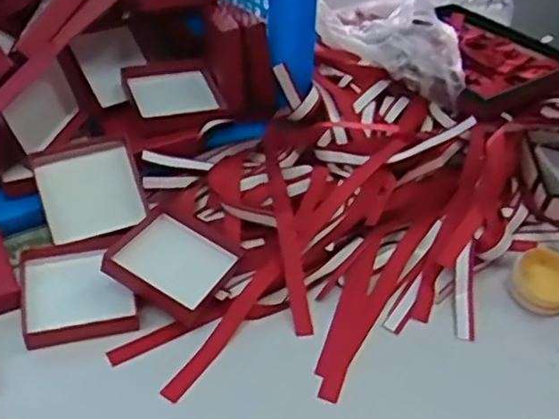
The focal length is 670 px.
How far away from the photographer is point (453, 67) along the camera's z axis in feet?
2.286

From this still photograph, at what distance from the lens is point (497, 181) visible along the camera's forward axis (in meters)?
0.689

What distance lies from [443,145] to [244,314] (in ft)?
0.872

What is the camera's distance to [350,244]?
63.1 centimetres

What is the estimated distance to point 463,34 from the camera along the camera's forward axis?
0.855 meters

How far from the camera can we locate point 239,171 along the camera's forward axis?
2.122ft

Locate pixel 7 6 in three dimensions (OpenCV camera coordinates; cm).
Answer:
(-27.8, -20.7, 67.1)

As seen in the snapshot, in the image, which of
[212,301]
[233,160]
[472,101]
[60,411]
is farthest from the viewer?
[472,101]

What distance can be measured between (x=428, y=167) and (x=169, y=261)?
0.870 feet

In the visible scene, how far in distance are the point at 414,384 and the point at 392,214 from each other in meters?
0.173

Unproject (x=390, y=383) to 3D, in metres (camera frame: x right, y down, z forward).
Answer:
(0.111, 0.175, 0.678)

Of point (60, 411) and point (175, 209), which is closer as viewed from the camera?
point (60, 411)

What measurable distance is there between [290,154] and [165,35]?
0.732ft

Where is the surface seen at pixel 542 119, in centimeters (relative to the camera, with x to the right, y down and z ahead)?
(28.8, -9.8, 74.9)

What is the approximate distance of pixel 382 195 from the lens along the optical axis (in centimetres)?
66.2

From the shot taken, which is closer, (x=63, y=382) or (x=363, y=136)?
(x=63, y=382)

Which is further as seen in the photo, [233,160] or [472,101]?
[472,101]

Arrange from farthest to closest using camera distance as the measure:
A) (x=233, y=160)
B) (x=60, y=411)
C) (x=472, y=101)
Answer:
(x=472, y=101) > (x=233, y=160) > (x=60, y=411)

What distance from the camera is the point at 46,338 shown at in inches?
20.65

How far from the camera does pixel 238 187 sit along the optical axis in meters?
0.629

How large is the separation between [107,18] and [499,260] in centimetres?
49.3

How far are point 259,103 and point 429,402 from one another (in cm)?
34.9

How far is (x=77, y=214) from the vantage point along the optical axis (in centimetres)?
61.7
